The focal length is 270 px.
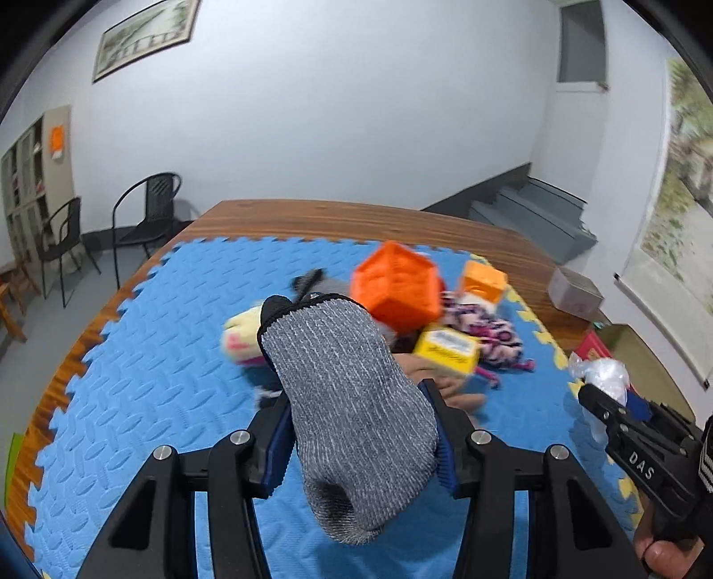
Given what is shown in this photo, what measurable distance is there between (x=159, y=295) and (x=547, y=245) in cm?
179.6

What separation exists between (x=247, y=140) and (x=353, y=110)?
0.757 m

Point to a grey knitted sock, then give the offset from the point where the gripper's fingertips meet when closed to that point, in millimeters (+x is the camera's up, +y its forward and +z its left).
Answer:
(351,401), offset (7, -46, 2)

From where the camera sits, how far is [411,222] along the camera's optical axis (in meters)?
0.670

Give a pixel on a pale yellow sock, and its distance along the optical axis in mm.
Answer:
(240,338), 184 mm

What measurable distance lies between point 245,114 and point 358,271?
1948mm

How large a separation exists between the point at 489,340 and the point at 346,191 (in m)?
1.855

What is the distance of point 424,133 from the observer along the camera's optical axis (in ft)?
5.224

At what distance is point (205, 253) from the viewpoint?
0.389 m

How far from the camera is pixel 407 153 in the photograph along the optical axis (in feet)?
5.533

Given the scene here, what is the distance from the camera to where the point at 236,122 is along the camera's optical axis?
1.437 meters

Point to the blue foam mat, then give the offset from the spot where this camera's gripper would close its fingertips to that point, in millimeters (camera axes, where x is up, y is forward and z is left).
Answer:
(156, 356), offset (-8, 84, 201)

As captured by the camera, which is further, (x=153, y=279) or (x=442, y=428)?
(x=153, y=279)

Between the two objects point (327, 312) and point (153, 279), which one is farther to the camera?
point (153, 279)

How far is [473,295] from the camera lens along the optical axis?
0.295m

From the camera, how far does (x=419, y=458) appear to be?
0.077 metres

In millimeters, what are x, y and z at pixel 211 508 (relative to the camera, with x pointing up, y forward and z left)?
(-45, 44, 34)

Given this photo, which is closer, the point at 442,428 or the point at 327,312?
the point at 442,428

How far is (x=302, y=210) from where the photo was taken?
0.650 meters

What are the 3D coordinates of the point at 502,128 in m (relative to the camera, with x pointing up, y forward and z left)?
(1.404, 1.529, -1.082)
